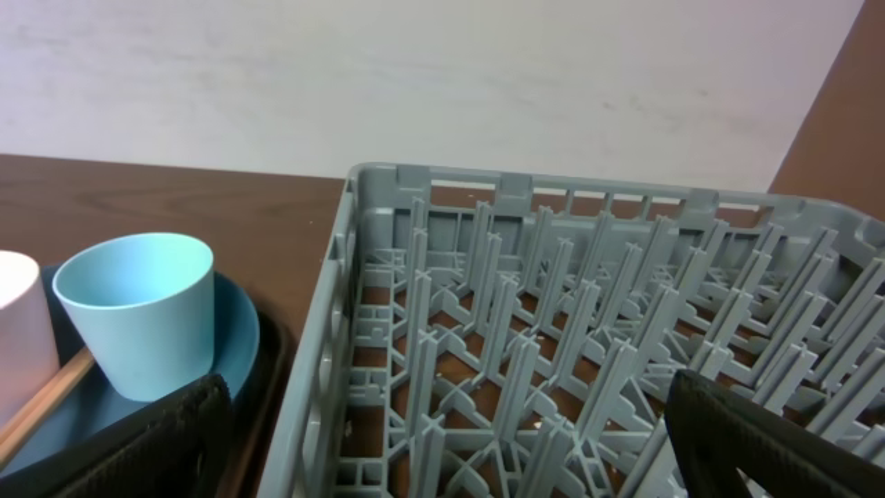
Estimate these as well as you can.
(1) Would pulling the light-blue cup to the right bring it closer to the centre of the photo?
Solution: Yes
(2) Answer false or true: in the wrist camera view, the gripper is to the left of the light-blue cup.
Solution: False
